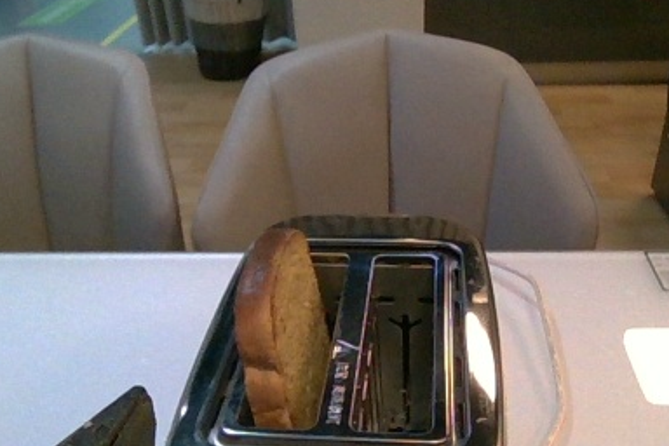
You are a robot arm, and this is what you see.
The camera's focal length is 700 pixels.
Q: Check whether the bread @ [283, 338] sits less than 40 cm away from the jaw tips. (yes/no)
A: yes
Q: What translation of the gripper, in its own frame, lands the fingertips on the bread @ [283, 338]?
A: 5.6 cm left, 13.1 cm down and 19.5 cm forward
